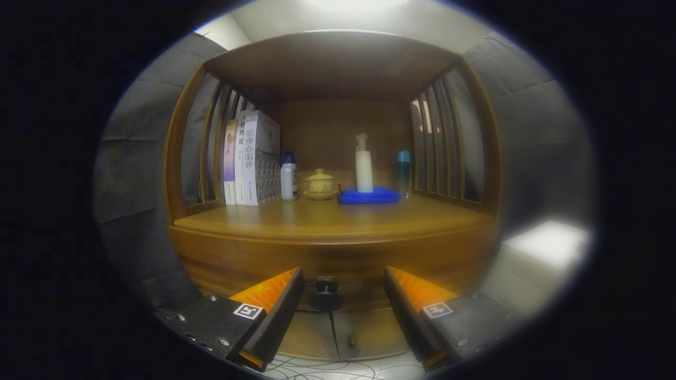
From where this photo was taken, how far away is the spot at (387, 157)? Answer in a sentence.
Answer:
I'd estimate 528mm.
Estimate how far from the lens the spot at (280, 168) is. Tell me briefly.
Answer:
Somewhere near 509mm.
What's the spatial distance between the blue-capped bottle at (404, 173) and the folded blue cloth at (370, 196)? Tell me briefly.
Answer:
About 149mm apart.
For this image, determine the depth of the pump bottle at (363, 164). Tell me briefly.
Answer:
Estimated at 443mm.
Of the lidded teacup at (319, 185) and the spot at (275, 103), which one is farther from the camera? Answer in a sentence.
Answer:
I'd go with the spot at (275, 103).
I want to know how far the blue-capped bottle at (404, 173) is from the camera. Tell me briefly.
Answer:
About 447mm.
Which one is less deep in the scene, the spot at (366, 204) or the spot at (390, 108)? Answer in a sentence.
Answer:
The spot at (366, 204) is closer.
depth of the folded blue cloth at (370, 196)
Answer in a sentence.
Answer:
It's about 374mm away.
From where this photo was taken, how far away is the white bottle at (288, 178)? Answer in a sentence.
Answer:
That's 401mm.
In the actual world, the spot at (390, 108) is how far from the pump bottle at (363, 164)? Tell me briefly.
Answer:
Estimated: 272mm.
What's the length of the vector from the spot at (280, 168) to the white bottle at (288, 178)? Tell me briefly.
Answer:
approx 135mm
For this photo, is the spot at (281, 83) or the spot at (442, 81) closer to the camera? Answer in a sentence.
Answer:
The spot at (442, 81) is in front.
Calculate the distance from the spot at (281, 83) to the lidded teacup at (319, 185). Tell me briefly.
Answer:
343mm
